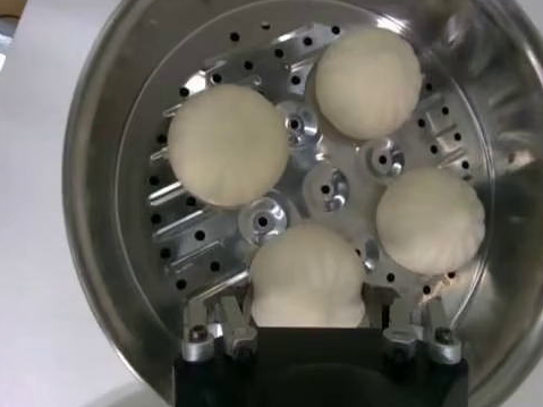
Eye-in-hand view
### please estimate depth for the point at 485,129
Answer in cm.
roughly 26.8 cm

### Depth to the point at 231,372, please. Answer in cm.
roughly 13.7 cm

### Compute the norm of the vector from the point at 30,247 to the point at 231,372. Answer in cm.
roughly 32.0 cm

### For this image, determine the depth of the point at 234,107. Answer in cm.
roughly 22.7 cm

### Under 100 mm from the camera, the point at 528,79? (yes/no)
no

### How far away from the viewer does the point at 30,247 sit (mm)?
roughly 370 mm

